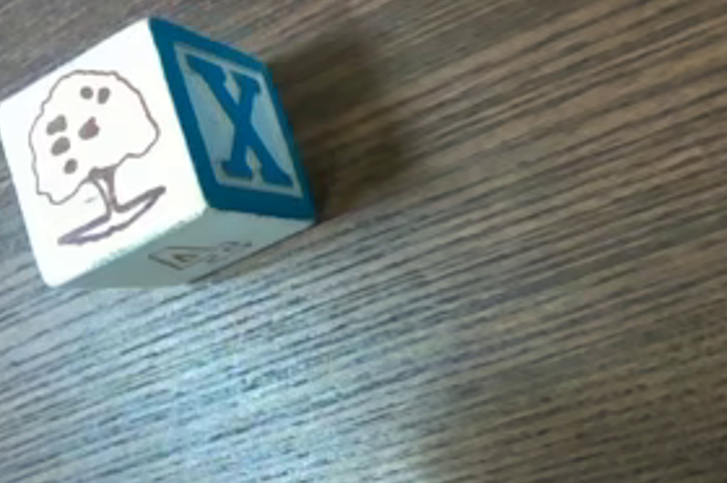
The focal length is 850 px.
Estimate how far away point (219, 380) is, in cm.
14.7
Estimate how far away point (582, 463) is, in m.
0.127
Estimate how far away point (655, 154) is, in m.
0.124
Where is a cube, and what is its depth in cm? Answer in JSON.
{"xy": [151, 154], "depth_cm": 11.6}
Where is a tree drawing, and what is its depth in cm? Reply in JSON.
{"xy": [94, 131], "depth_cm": 11.8}
